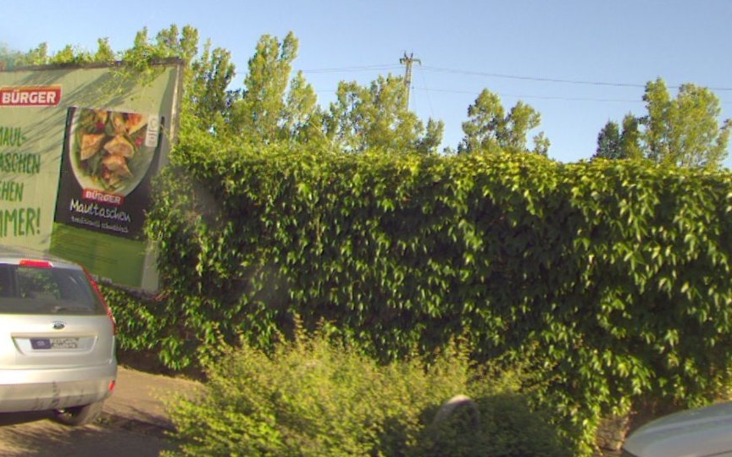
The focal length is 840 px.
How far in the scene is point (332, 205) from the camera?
834 cm

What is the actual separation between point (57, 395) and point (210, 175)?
356 cm

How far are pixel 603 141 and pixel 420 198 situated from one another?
19.8 metres

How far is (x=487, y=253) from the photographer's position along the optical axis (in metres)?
7.67

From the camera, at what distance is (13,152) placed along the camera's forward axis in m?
11.3

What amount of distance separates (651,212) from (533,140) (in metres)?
21.9

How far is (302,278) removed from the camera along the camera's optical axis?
8447 mm

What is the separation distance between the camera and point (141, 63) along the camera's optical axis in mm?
10014

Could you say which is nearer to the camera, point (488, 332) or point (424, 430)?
point (424, 430)

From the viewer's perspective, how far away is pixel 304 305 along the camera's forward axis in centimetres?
868

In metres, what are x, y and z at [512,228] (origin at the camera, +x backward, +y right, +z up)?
(-7.43, 1.29, 0.00)

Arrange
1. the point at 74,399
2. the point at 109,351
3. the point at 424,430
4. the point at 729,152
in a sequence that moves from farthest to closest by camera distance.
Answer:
the point at 729,152
the point at 109,351
the point at 74,399
the point at 424,430

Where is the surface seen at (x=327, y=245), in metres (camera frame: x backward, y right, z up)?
(-8.41, -0.39, -0.17)

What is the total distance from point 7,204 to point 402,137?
18929 millimetres

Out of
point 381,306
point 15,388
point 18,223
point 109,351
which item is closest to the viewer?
point 15,388

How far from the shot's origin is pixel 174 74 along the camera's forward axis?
990cm

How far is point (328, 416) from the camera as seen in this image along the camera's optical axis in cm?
494

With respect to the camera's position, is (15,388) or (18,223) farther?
(18,223)

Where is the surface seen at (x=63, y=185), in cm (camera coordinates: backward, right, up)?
(-1077, -387, 52)

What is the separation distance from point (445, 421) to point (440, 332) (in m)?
3.47

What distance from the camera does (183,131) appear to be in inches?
392

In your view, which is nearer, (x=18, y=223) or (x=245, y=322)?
(x=245, y=322)

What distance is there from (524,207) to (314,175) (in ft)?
7.37
